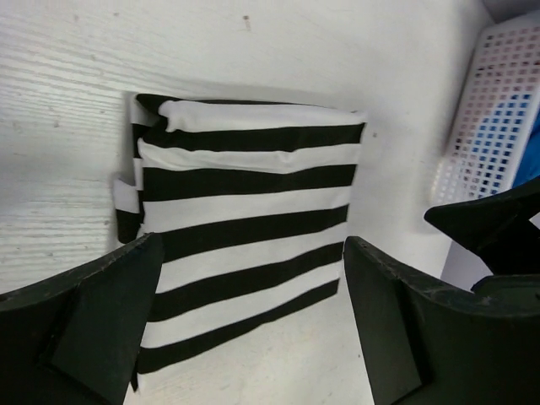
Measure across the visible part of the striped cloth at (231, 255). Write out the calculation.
True size ≈ 17.2 cm
Edge pixels: (225, 341), (242, 102)
Apparent size = √((242 - 225)² + (341 - 102)²) = 240 px
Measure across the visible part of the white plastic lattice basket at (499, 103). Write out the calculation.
True size ≈ 10.3 cm
Edge pixels: (461, 99), (533, 122)
Apparent size = √((533 - 461)² + (122 - 99)²) = 76 px
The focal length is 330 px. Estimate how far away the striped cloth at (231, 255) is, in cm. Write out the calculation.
Distance = focal length · true size / apparent size = 330 · 17.2 / 240 = 23.6 cm
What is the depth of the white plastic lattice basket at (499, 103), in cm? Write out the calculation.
Distance = focal length · true size / apparent size = 330 · 10.3 / 76 = 44.7 cm
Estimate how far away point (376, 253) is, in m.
0.117
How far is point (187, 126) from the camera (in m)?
0.194
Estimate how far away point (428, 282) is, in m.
0.091
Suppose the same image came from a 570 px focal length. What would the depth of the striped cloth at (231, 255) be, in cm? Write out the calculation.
Distance = focal length · true size / apparent size = 570 · 17.2 / 240 = 40.9 cm
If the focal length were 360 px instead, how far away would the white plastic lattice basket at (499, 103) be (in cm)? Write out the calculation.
Distance = focal length · true size / apparent size = 360 · 10.3 / 76 = 48.8 cm
